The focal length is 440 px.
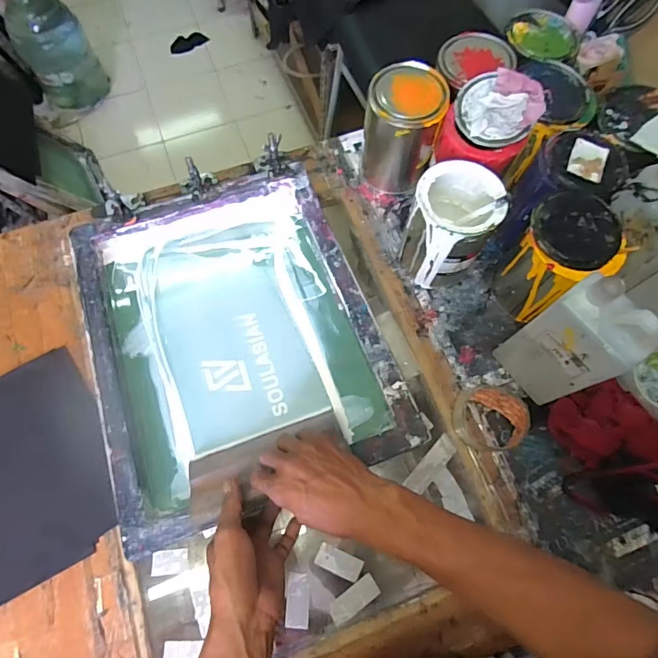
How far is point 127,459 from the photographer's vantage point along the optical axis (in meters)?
0.500

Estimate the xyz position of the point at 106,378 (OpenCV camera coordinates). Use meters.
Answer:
(-0.275, 0.061, 0.542)

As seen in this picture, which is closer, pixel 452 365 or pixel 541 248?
pixel 541 248

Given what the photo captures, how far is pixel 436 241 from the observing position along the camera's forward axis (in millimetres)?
548

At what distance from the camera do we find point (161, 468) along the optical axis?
0.525m

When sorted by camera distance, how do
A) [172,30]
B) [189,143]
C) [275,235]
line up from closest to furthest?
1. [275,235]
2. [189,143]
3. [172,30]

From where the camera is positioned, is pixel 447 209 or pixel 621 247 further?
pixel 447 209

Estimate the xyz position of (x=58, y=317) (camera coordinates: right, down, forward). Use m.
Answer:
(-0.385, -0.016, 0.622)

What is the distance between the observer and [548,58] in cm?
59.7

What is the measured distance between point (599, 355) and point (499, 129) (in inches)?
12.06

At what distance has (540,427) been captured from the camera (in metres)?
0.578

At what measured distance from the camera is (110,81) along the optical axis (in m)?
1.692

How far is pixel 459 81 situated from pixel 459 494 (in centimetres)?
54.7

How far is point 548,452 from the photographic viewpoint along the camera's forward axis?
567mm

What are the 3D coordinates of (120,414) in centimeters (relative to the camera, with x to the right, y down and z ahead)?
(-25.1, 10.3, 52.8)

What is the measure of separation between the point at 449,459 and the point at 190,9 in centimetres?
208.6

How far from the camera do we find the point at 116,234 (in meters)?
0.637

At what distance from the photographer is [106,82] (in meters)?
1.656

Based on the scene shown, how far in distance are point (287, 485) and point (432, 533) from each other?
0.132 m

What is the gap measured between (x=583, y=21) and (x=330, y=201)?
438 millimetres

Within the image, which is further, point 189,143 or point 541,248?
point 189,143

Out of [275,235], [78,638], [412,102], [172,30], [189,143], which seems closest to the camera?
[78,638]

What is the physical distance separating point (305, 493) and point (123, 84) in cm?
190.4
